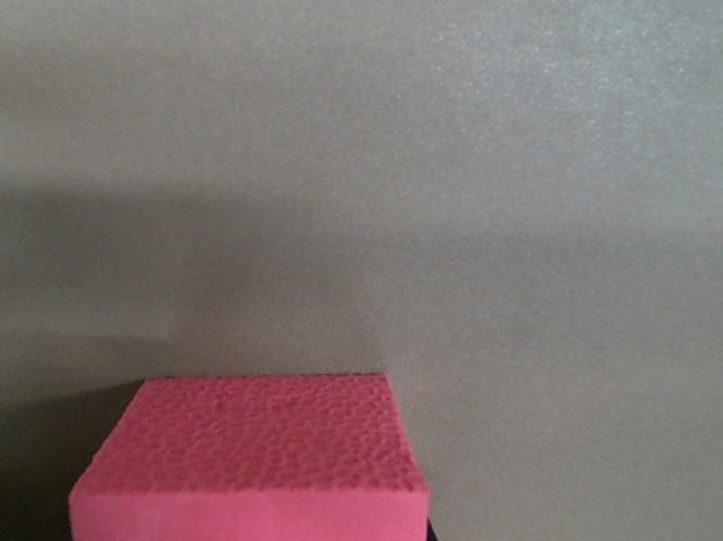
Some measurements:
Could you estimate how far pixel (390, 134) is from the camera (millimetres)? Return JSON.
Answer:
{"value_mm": 156}
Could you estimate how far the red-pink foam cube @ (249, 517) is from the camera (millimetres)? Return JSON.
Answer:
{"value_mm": 106}
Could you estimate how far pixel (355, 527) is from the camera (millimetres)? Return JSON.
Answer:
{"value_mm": 109}
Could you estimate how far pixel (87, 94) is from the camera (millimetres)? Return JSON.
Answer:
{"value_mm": 148}
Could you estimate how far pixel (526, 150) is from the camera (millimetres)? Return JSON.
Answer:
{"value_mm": 161}
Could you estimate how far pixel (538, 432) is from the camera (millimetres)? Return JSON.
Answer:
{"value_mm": 175}
